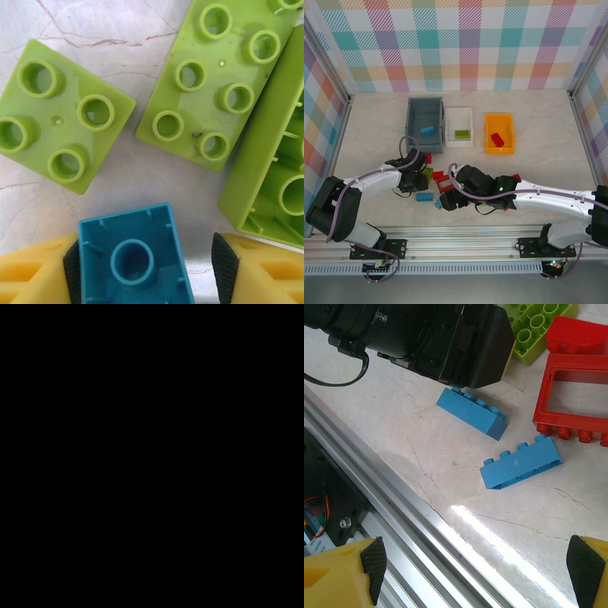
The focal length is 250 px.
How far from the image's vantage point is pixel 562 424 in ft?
0.60

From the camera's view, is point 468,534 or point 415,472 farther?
point 415,472

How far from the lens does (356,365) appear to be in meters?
0.36

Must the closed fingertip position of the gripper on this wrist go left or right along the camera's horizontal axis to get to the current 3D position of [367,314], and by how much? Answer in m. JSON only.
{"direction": "left", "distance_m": 0.056}

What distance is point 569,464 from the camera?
20.4 centimetres

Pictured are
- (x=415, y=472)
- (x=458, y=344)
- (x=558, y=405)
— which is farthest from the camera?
(x=415, y=472)

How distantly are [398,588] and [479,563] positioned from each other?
10.2cm

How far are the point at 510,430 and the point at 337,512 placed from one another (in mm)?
239

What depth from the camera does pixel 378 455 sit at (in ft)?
1.03

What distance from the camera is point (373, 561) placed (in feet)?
0.28

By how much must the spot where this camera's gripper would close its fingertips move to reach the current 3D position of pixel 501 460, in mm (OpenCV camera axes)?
(30, -32, 109)

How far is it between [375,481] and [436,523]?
10.3 cm

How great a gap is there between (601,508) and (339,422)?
13.41 inches

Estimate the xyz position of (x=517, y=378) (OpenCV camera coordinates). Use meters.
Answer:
(0.060, -0.075, 0.238)

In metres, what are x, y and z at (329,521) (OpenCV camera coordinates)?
(-0.161, 0.084, 0.325)

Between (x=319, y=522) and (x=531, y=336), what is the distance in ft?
1.08

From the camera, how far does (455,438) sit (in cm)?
26.3

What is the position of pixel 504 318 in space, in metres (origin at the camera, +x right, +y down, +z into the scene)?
(0.035, -0.100, 0.178)

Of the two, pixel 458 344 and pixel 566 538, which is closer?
pixel 458 344

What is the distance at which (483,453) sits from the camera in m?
0.24

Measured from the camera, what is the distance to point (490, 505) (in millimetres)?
234

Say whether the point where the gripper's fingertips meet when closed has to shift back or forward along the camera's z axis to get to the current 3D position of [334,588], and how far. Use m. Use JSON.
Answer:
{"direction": "back", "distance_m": 0.029}

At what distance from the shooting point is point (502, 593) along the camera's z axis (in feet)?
0.71

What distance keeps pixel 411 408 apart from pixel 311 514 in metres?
0.20

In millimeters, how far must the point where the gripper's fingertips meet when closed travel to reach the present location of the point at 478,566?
156

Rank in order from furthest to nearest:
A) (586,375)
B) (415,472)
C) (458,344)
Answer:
(415,472), (586,375), (458,344)

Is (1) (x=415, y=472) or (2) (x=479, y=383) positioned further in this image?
(1) (x=415, y=472)
